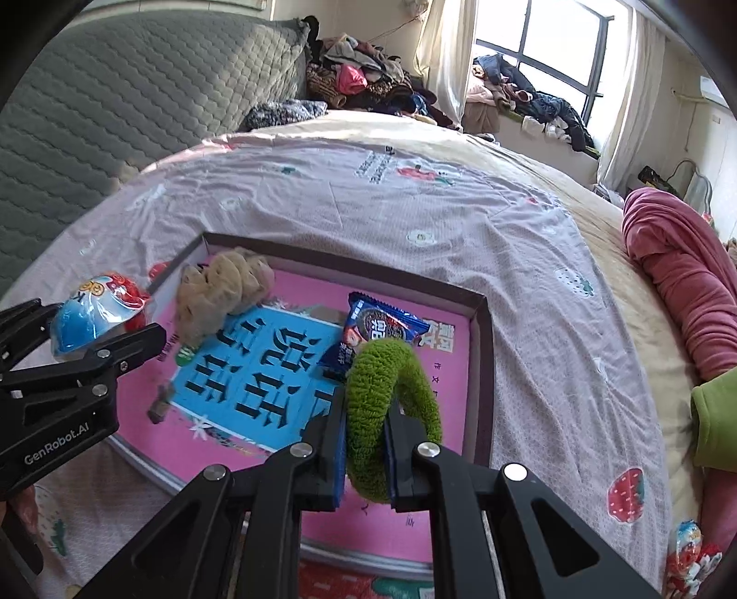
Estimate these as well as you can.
measured depth of pixel x=343, y=376: 210 mm
pixel x=587, y=274 depth: 351 mm
range pixel x=185, y=198 to pixel x=386, y=292: 379 mm
pixel x=321, y=100/pixel x=386, y=292 closer to camera: Pixel x=386, y=292
